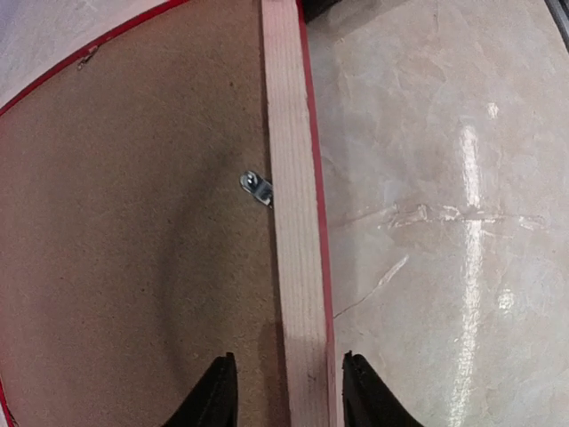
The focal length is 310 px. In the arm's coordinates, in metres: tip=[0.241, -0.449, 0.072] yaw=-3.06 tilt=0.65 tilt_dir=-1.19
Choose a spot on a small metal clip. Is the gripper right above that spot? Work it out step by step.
Small metal clip: at (258, 189)
Going straight down, the gripper lands at: (307, 342)
Offset right in the image ≈ -0.027 m
Offset up in the image ≈ 0.075 m
Image right, in the arm's axes = (cos(yaw), sin(yaw)) = (cos(-3.06), sin(-3.06)) = (-0.997, -0.082)
Image up, in the arm's axes = (-sin(yaw), cos(yaw)) = (0.082, -0.997)
Move = offset right · image right + offset up · image up = -0.027 · (-0.997, -0.082) + 0.075 · (0.082, -0.997) = (0.033, -0.073) m
New position = tip + move = (0.241, -0.449) + (0.033, -0.073) = (0.274, -0.522) m
Distance to move = √(0.033² + (-0.073)²) = 0.080 m
Lined up (within 0.02 m)? 0.080 ≥ 0.02, so no
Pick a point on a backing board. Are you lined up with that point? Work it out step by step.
Backing board: at (133, 249)
Going straight down, the gripper lands at: (307, 342)
Offset right in the image ≈ -0.112 m
Offset up in the image ≈ 0.044 m
Image right, in the arm's axes = (cos(yaw), sin(yaw)) = (cos(-3.06), sin(-3.06)) = (-0.997, -0.082)
Image up, in the arm's axes = (-sin(yaw), cos(yaw)) = (0.082, -0.997)
Move = offset right · image right + offset up · image up = -0.112 · (-0.997, -0.082) + 0.044 · (0.082, -0.997) = (0.115, -0.035) m
New position = tip + move = (0.241, -0.449) + (0.115, -0.035) = (0.356, -0.484) m
Distance to move = √(0.115² + (-0.035)²) = 0.120 m
Lined up (within 0.02 m)? 0.120 ≥ 0.02, so no
